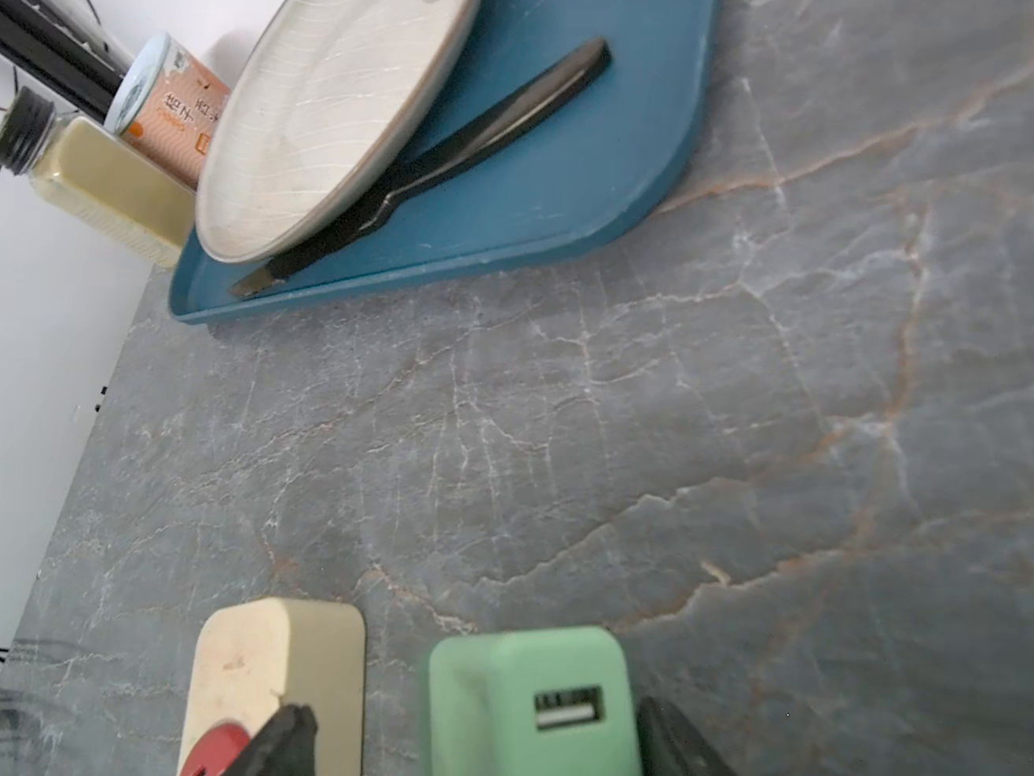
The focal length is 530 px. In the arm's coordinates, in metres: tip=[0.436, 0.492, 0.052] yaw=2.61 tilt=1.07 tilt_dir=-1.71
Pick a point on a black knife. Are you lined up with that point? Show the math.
Black knife: at (529, 104)
Where the gripper would land if lowered vertically: (561, 730)
Gap right in the picture: about 0.011 m (as if seen from straight overhead; perspective puts the point's pixel left of the landing spot)
Gap up in the picture: about 0.177 m
Picture right, in the arm's axes = (cos(yaw), sin(yaw)) = (cos(2.61), sin(2.61)) = (-0.862, 0.507)
Picture up, in the arm's axes = (-sin(yaw), cos(yaw)) = (-0.507, -0.862)
Move = gap right * picture right + gap up * picture up = 0.011 * (-0.862, 0.507) + 0.177 * (-0.507, -0.862) = (-0.099, -0.147) m
Target = tip + move = (0.436, 0.492) + (-0.099, -0.147) = (0.337, 0.345) m
Length of the move = sqrt((-0.099)^2 + (-0.147)^2) = 0.177 m
Lined up (within 0.02 m)? 0.177 >= 0.02, so no
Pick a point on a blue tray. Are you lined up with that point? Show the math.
Blue tray: at (588, 173)
Where the gripper would land if lowered vertically: (561, 730)
Gap right in the picture: about 0.025 m
Gap up in the picture: about 0.142 m
Picture right, in the arm's axes = (cos(yaw), sin(yaw)) = (cos(2.61), sin(2.61)) = (-0.862, 0.507)
Picture up, in the arm's axes = (-sin(yaw), cos(yaw)) = (-0.507, -0.862)
Move = gap right * picture right + gap up * picture up = 0.025 * (-0.862, 0.507) + 0.142 * (-0.507, -0.862) = (-0.094, -0.110) m
Target = tip + move = (0.436, 0.492) + (-0.094, -0.110) = (0.342, 0.382) m
Length of the move = sqrt((-0.094)^2 + (-0.110)^2) = 0.145 m
Lined up (within 0.02 m)? 0.145 >= 0.02, so no
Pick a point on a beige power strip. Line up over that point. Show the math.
Beige power strip: at (279, 655)
Where the gripper would land if lowered vertically: (561, 730)
Gap right in the picture: about -0.066 m
Gap up in the picture: about 0.016 m
Picture right, in the arm's axes = (cos(yaw), sin(yaw)) = (cos(2.61), sin(2.61)) = (-0.862, 0.507)
Picture up, in the arm's axes = (-sin(yaw), cos(yaw)) = (-0.507, -0.862)
Move = gap right * picture right + gap up * picture up = -0.066 * (-0.862, 0.507) + 0.016 * (-0.507, -0.862) = (0.049, -0.047) m
Target = tip + move = (0.436, 0.492) + (0.049, -0.047) = (0.485, 0.445) m
Length of the move = sqrt(0.049^2 + (-0.047)^2) = 0.068 m
Lined up before moving (within 0.02 m)? 0.068 >= 0.02, so no
